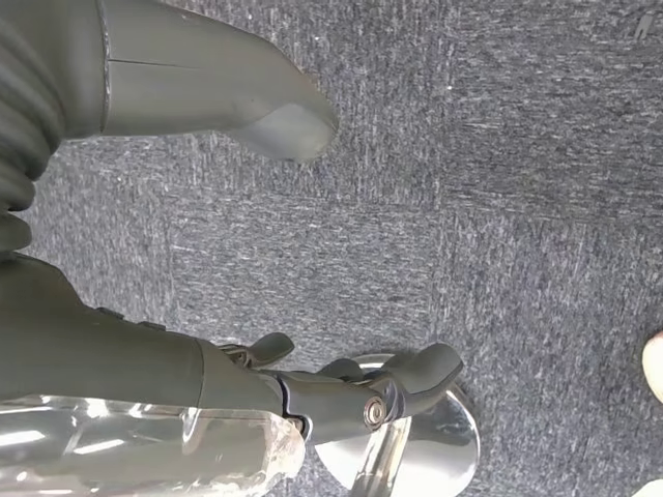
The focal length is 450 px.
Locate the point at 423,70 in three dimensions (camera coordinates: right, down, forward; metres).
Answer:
(0.132, -0.255, 0.640)

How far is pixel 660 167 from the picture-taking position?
0.583m

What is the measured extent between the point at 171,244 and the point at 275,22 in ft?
1.472

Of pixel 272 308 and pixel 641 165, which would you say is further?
pixel 272 308

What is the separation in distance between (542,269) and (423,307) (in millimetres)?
195

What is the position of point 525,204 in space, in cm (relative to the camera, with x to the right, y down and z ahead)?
(28.6, -6.5, 65.0)

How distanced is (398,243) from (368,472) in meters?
0.379

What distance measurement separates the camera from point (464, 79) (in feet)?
2.054

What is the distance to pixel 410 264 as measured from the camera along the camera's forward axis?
0.733 m

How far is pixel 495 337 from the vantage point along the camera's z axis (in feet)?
2.380

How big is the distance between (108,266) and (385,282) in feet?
1.943

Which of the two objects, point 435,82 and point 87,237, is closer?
point 435,82

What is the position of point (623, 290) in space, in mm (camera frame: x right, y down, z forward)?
(428, 62, 642)

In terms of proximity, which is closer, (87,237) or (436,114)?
(436,114)

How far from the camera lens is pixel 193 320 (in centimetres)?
91.6

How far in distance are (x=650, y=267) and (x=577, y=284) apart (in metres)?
0.096

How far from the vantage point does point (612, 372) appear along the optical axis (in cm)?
68.3

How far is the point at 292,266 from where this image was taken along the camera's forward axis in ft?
2.636

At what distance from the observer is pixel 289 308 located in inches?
32.79

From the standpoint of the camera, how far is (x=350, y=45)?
0.661 metres

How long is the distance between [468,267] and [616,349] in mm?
255
